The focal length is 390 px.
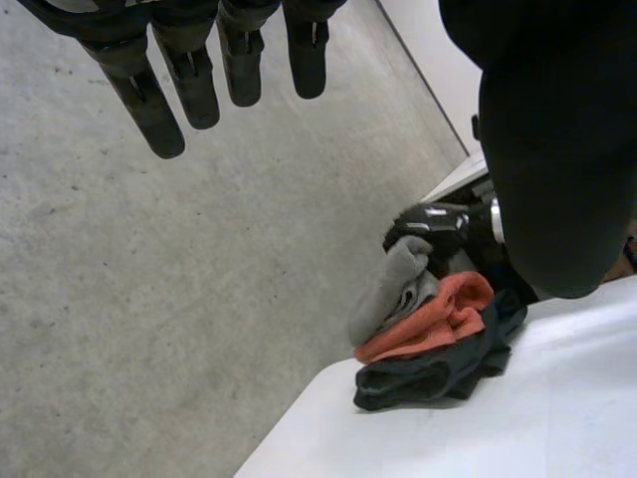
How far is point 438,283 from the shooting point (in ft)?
1.880

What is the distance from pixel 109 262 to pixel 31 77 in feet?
1.270

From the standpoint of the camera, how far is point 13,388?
539 mm

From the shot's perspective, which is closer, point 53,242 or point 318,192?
point 53,242

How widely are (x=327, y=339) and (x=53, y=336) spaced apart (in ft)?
1.994

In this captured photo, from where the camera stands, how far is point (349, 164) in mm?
1440

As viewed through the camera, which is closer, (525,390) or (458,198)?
(525,390)

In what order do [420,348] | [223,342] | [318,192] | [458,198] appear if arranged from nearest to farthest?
[420,348], [223,342], [318,192], [458,198]

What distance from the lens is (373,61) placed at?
203.9 centimetres

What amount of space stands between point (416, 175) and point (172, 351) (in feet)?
4.715

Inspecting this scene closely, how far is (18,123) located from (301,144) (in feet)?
2.484

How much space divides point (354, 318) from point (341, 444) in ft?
0.620

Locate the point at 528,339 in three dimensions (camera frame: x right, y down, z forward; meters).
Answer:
(0.300, 0.139, 0.559)

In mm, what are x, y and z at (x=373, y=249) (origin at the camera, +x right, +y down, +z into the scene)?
(185, 24, 1333)

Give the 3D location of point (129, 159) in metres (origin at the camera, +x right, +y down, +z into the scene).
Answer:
(-0.395, -0.172, 0.809)

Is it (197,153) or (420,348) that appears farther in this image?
(197,153)

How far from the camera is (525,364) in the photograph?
508mm

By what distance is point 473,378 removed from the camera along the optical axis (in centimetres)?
52.3

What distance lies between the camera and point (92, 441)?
577 mm

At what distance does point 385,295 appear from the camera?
57.7cm

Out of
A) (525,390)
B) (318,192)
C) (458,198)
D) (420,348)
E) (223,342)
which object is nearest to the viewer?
(525,390)

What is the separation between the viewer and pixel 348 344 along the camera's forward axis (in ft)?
3.474

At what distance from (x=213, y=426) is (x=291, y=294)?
36.1cm
